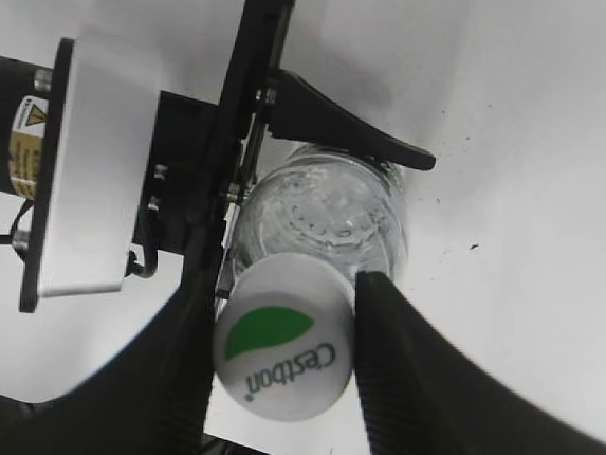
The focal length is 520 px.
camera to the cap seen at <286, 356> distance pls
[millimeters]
Around 102 mm.
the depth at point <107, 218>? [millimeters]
Around 136 mm.
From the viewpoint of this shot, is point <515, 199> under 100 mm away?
No.
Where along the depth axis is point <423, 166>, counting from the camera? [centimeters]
Around 21.4 cm.
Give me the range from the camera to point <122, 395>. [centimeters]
Around 7.3 cm.
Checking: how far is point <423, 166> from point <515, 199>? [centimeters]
Around 6.9 cm.
